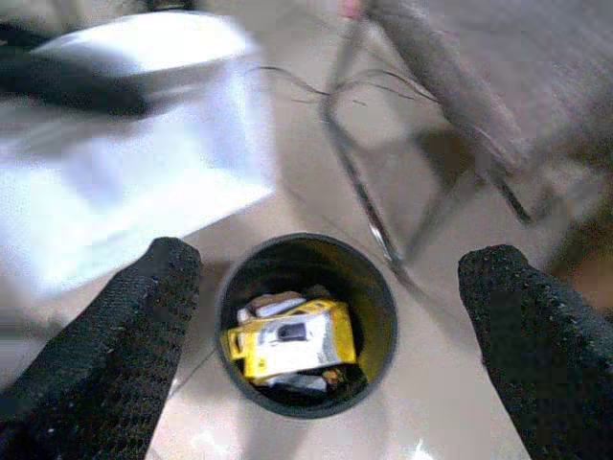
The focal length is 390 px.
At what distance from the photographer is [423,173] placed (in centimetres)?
90.9

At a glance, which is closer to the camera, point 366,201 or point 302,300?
point 302,300

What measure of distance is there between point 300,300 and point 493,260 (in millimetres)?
579

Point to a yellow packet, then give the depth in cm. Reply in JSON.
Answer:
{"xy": [292, 339], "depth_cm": 58.7}

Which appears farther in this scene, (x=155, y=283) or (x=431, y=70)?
(x=431, y=70)

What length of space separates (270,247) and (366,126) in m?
0.520

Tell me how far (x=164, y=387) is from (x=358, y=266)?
50.7 cm

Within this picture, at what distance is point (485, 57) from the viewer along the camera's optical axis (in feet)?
1.625

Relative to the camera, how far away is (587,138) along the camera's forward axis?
494 mm

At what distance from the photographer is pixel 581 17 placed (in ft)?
1.791

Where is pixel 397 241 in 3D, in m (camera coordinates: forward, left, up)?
(0.832, -0.195, -0.032)

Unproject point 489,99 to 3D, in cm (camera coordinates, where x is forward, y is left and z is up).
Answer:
(47.0, -22.3, 15.6)

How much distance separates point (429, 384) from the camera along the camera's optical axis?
710 millimetres

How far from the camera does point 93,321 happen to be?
0.066 meters

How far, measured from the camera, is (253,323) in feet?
1.914

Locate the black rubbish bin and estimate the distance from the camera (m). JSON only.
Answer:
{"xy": [378, 288], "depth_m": 0.547}

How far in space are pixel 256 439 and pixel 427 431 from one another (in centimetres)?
30.0

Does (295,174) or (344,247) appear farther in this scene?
(295,174)

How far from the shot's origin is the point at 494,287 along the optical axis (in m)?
0.088
